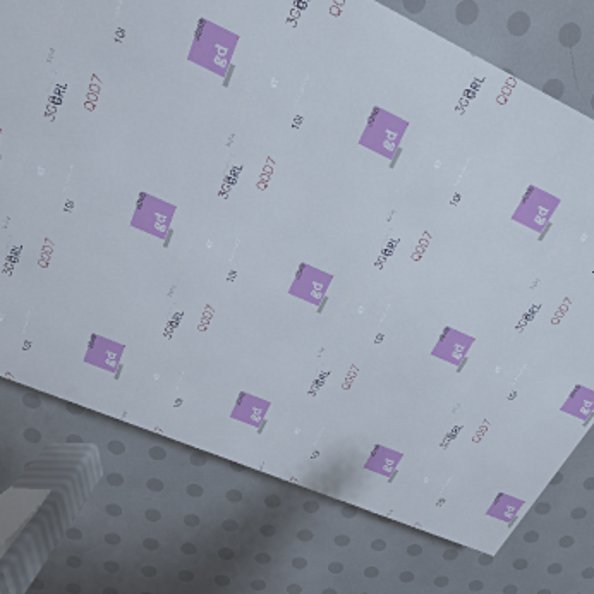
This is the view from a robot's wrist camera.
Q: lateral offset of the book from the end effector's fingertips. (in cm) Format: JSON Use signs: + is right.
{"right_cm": -2.6}
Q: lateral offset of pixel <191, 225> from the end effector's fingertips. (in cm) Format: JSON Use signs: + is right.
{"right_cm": -5.8}
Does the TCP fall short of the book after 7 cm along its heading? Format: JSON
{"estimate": true}
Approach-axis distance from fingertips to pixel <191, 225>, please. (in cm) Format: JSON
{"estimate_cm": 8.7}
